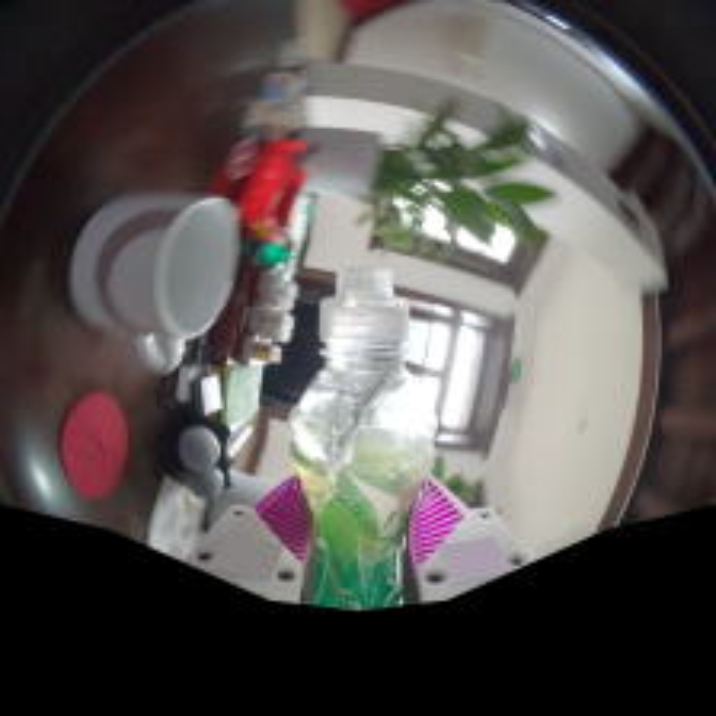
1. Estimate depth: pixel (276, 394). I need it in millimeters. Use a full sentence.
The camera sees pixel (276, 394) at a depth of 827 millimeters.
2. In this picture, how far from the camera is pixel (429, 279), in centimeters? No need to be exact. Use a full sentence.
The distance between the lens and pixel (429, 279) is 320 centimeters.
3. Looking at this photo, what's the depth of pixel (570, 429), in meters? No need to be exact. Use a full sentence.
Pixel (570, 429) has a depth from the camera of 2.07 meters.
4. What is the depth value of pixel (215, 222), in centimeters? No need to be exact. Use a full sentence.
Pixel (215, 222) appears at a camera distance of 14 centimeters.
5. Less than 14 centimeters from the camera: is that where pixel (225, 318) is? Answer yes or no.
no
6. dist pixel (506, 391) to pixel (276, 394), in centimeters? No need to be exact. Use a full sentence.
The distance from pixel (506, 391) to pixel (276, 394) is 311 centimeters.
